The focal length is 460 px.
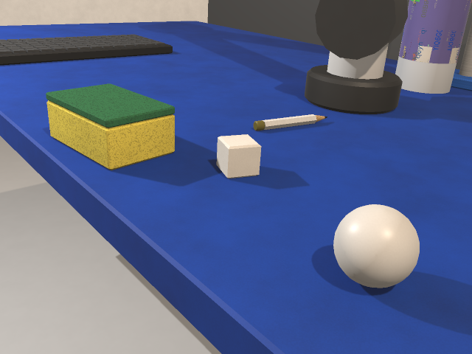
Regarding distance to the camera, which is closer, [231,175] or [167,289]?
[167,289]

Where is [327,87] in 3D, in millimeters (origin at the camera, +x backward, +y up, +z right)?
(-511, 99, 101)

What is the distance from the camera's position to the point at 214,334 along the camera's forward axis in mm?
221

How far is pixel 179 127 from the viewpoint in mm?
437

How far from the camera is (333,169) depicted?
36.3 cm

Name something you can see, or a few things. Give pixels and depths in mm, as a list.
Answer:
- cube (238, 155): 329 mm
- pencil (287, 122): 450 mm

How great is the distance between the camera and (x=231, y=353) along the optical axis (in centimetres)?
21.2

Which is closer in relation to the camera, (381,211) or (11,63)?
(381,211)

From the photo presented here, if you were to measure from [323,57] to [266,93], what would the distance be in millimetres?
317

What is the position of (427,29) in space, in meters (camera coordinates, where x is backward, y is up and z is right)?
(-0.598, 0.191, 0.247)

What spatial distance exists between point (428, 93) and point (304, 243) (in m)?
0.452

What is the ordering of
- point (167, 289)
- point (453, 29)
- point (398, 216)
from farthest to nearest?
1. point (453, 29)
2. point (167, 289)
3. point (398, 216)

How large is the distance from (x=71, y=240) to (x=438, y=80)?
1.411 metres

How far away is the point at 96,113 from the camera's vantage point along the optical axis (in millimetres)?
332

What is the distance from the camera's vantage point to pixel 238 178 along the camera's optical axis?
1.108 feet

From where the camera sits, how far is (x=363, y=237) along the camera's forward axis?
0.209 m

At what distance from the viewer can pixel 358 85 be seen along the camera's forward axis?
0.497 meters

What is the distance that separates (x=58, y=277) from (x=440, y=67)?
1288 millimetres
